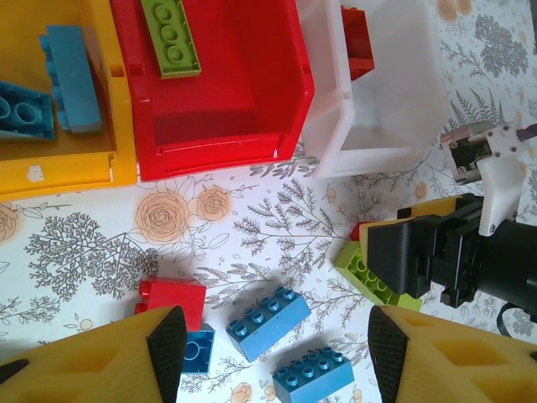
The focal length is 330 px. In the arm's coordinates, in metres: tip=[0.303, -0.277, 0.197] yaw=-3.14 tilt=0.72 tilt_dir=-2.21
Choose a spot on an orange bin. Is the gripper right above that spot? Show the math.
Orange bin: at (59, 172)
Going straight down, the gripper lands at: (168, 269)
Gap right in the picture: about -0.072 m
Gap up in the picture: about 0.063 m
Picture right, in the arm's axes = (cos(yaw), sin(yaw)) = (cos(-3.14), sin(-3.14)) = (-1.000, -0.002)
Picture up, in the arm's axes = (-sin(yaw), cos(yaw)) = (0.002, -1.000)
Move = gap right * picture right + gap up * picture up = -0.072 * (-1.000, -0.002) + 0.063 * (0.002, -1.000) = (0.072, -0.063) m
Goal = tip + move = (0.303, -0.277) + (0.072, -0.063) = (0.375, -0.340) m
Length of the move = sqrt(0.072^2 + (-0.063)^2) = 0.096 m
Lined up (within 0.02 m)? 0.096 >= 0.02, so no
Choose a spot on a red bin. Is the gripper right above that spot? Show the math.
Red bin: at (214, 143)
Going straight down, the gripper lands at: (168, 269)
Gap right in the picture: about 0.021 m
Gap up in the picture: about 0.090 m
Picture right, in the arm's axes = (cos(yaw), sin(yaw)) = (cos(-3.14), sin(-3.14)) = (-1.000, -0.002)
Picture up, in the arm's axes = (-sin(yaw), cos(yaw)) = (0.002, -1.000)
Move = gap right * picture right + gap up * picture up = 0.021 * (-1.000, -0.002) + 0.090 * (0.002, -1.000) = (-0.021, -0.090) m
Goal = tip + move = (0.303, -0.277) + (-0.021, -0.090) = (0.282, -0.367) m
Length of the move = sqrt((-0.021)^2 + (-0.090)^2) = 0.092 m
Lined up (within 0.02 m)? 0.092 >= 0.02, so no
